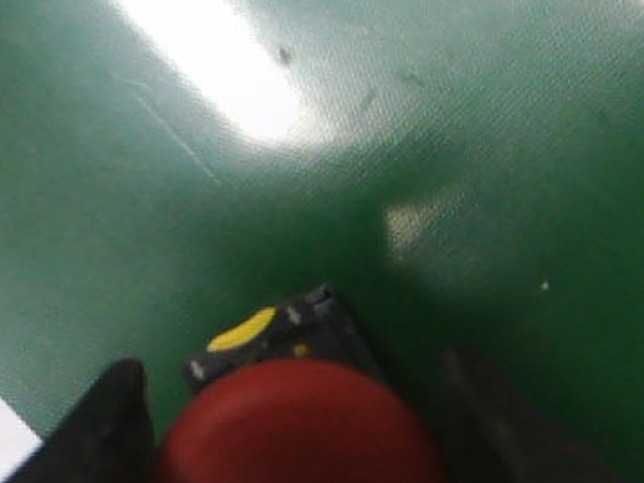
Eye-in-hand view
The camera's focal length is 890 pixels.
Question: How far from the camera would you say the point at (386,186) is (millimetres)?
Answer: 180 mm, roughly.

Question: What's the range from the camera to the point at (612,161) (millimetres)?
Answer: 179 mm, roughly.

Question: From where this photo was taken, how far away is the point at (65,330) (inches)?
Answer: Around 7.2 in.

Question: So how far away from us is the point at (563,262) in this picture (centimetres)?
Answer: About 18.1 cm from the camera.

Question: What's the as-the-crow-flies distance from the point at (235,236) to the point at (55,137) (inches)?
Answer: About 1.7 in, straight-line.

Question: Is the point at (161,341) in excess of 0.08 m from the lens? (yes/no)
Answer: yes

